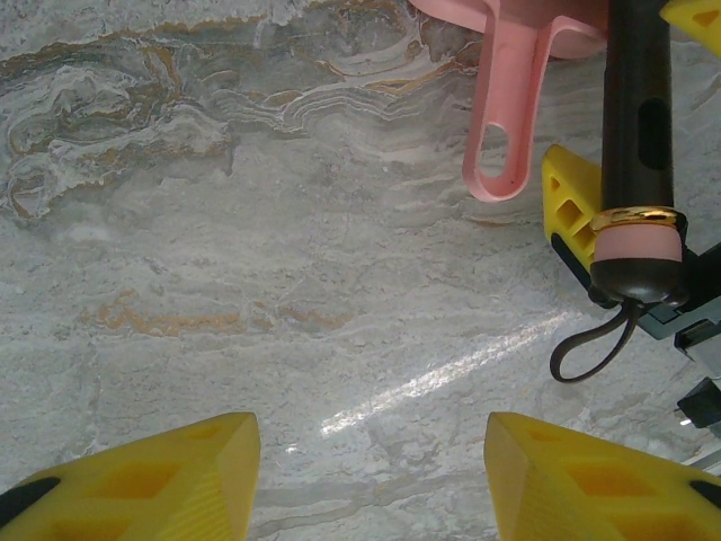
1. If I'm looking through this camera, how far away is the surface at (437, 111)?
approximately 21.2cm
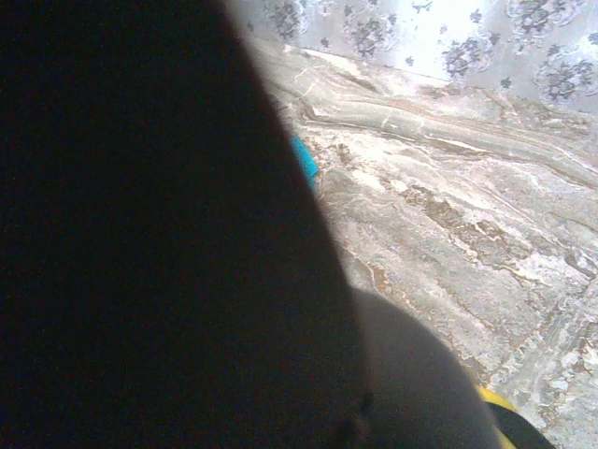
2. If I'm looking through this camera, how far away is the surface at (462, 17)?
approximately 39.7cm
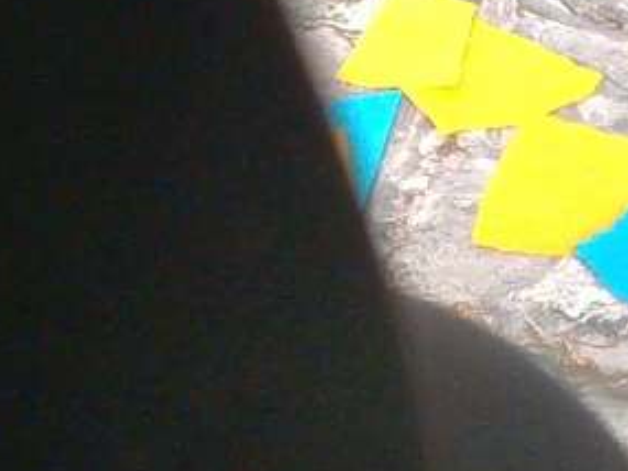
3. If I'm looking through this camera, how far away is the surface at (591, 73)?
approximately 36.2cm
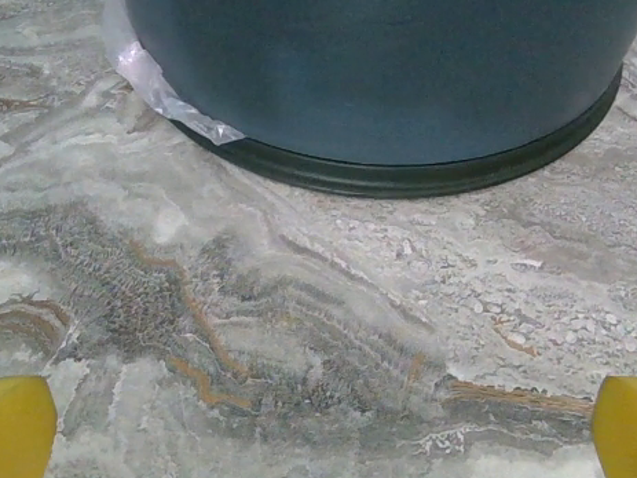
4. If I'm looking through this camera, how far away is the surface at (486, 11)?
approximately 14.0cm
